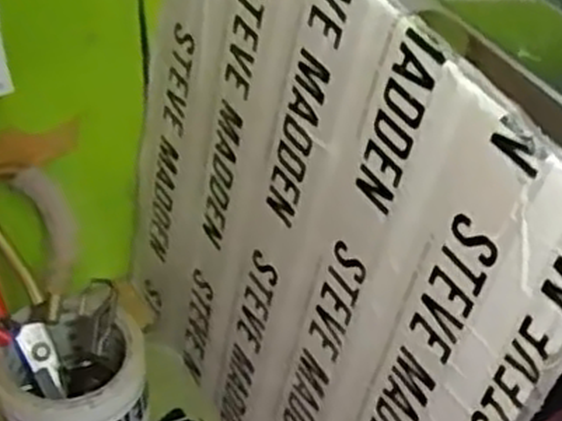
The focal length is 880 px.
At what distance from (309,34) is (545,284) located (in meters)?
0.174

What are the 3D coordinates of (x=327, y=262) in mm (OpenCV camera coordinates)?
(24, 27, 449)

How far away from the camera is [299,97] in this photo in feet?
1.447

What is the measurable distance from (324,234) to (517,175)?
0.139 meters

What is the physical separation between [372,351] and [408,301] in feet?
0.149

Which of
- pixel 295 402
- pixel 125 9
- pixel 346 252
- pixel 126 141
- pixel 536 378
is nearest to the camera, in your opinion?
pixel 536 378

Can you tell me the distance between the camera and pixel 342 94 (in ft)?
1.351

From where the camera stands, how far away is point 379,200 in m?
0.397

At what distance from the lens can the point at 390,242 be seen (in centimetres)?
39.6

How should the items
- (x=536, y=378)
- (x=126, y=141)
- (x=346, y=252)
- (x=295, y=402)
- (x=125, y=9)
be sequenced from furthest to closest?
1. (x=126, y=141)
2. (x=125, y=9)
3. (x=295, y=402)
4. (x=346, y=252)
5. (x=536, y=378)

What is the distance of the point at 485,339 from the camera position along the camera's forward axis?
0.352 meters

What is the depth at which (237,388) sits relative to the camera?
1.872 ft

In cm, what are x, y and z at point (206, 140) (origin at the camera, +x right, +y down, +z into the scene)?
(-4.5, -4.3, 54.3)

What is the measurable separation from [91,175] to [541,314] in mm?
388

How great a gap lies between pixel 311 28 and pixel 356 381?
0.175 meters

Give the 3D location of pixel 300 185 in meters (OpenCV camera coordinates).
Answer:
(0.010, -0.013, 0.455)

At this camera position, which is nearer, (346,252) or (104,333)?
(346,252)

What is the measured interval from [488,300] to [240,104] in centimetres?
20.2

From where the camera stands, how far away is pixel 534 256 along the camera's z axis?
0.322 metres

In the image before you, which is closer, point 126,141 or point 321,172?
point 321,172

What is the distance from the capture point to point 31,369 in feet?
1.857

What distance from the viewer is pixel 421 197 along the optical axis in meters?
0.374

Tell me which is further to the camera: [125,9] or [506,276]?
[125,9]
